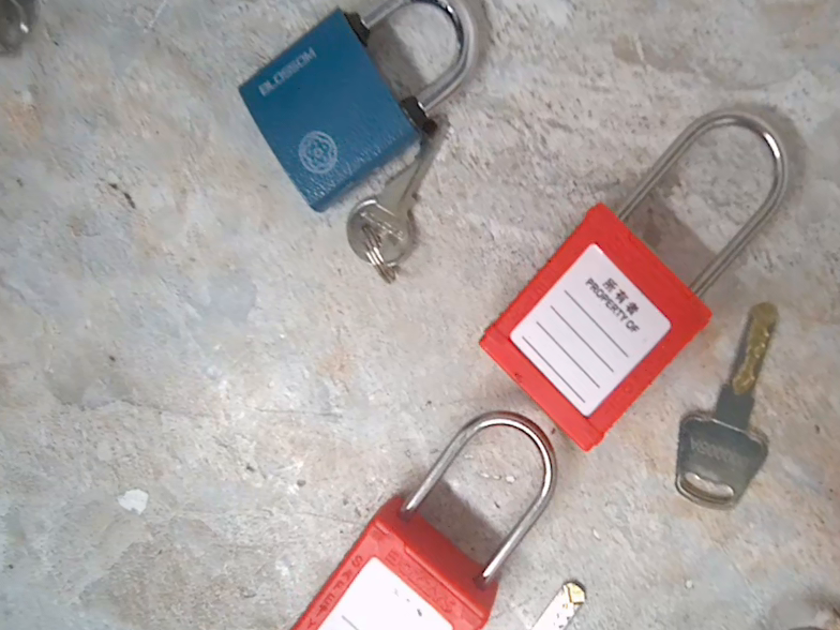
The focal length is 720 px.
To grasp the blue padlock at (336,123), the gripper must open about 38 mm.
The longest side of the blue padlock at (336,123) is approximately 63 mm.
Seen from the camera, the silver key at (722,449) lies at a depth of 194 mm.
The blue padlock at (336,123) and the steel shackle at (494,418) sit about 83 mm from each other.
